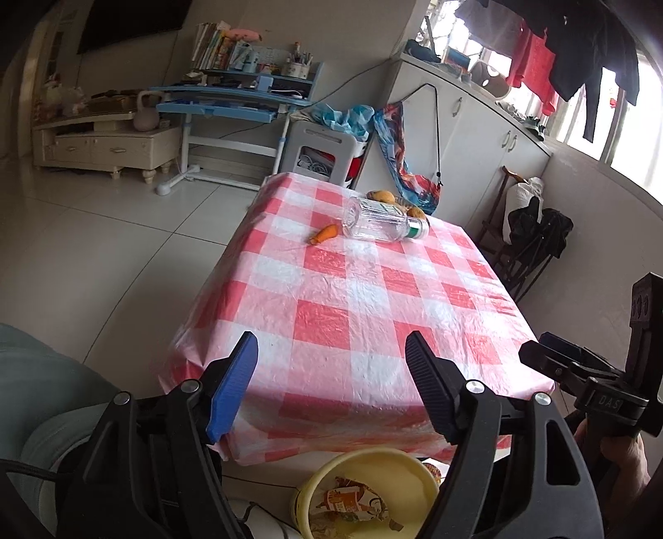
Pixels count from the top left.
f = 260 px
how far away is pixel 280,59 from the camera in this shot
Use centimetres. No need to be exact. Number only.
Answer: 106
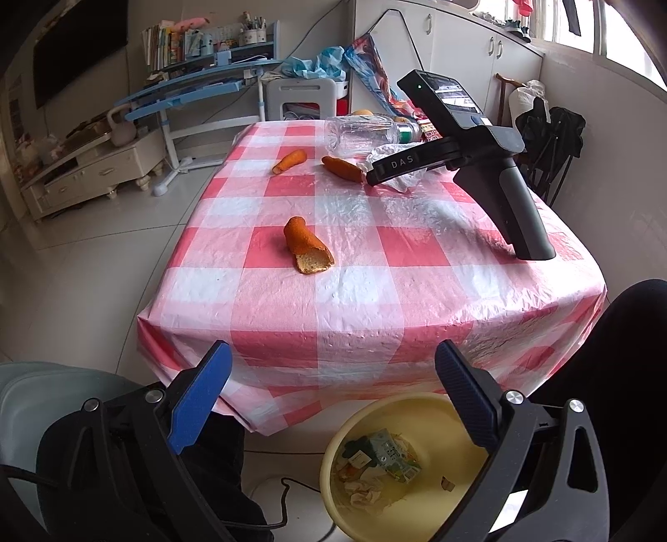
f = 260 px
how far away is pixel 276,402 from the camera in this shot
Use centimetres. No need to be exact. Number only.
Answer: 27
